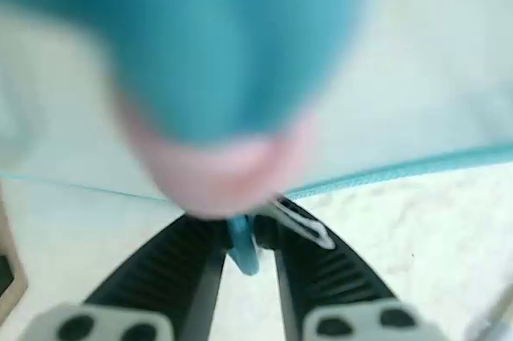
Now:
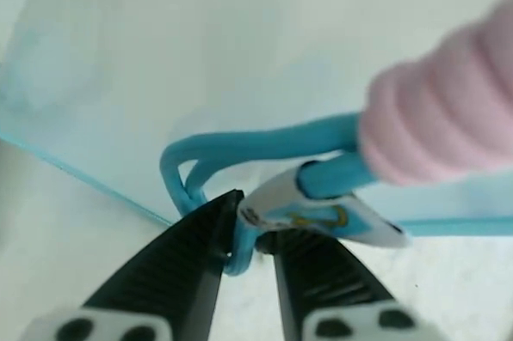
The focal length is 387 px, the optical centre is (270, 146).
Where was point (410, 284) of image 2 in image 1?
[405, 259]
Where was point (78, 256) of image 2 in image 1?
[100, 229]
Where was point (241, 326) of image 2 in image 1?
[247, 294]
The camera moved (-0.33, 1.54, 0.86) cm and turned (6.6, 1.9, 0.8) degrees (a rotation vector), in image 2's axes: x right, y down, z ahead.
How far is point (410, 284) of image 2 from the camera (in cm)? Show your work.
In image 1: (405, 259)
Lens distortion: small
Without the rotation = (405, 259) rotated by (-6.6, -1.9, -0.8) degrees = (398, 306)
Parallax in y = 306 - 284 = 22 px
Pixels from centre = 306 - 146 = 160 px
Depth = (focal length * move down - pixels from centre * move ahead) / parallax = (387 * 1.54 - 160 * 0.86) / 22 = (595.98 - 137.6) / 22 = 458.38 / 22 = 20.8 cm
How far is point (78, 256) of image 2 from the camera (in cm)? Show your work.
In image 1: (100, 229)
Lens distortion: small
Without the rotation = (100, 229) rotated by (-6.6, -1.9, -0.8) degrees = (80, 281)
Parallax in y = 281 - 256 = 25 px
Pixels from centre = 281 - 146 = 135 px
Depth = (focal length * move down - pixels from centre * move ahead) / parallax = (387 * 1.54 - 135 * 0.86) / 25 = (595.98 - 116.1) / 25 = 479.88 / 25 = 19.2 cm
